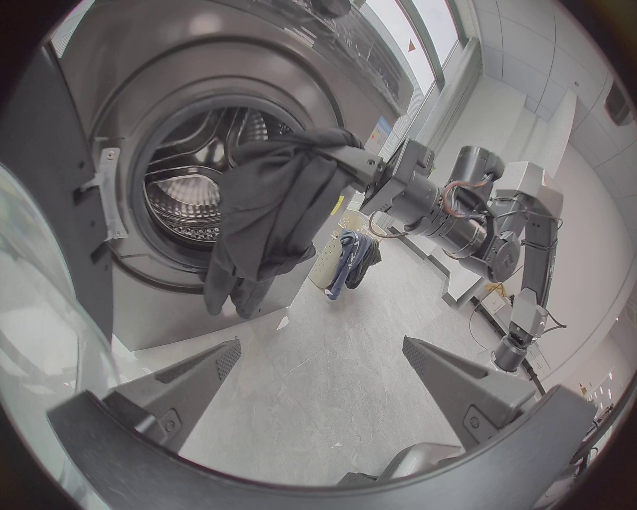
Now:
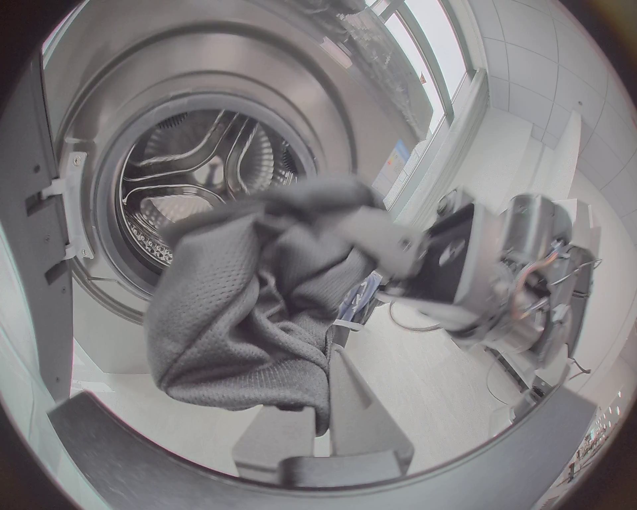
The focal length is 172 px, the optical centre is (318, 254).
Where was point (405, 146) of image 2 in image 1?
[387, 122]
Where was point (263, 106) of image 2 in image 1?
[268, 101]
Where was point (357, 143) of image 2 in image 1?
[344, 123]
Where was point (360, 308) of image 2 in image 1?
[355, 266]
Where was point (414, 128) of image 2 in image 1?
[394, 106]
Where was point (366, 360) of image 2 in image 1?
[363, 314]
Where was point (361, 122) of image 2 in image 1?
[347, 105]
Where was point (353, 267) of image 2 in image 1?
moved
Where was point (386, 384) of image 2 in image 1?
[381, 335]
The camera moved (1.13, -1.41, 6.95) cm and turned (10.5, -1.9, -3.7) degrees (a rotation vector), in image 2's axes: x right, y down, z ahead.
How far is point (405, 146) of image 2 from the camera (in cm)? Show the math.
In image 1: (387, 122)
Lens distortion: too large to triangulate
Depth: about 28.0 cm
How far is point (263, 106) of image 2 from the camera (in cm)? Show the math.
In image 1: (268, 101)
Lens distortion: too large to triangulate
Depth: about 14.2 cm
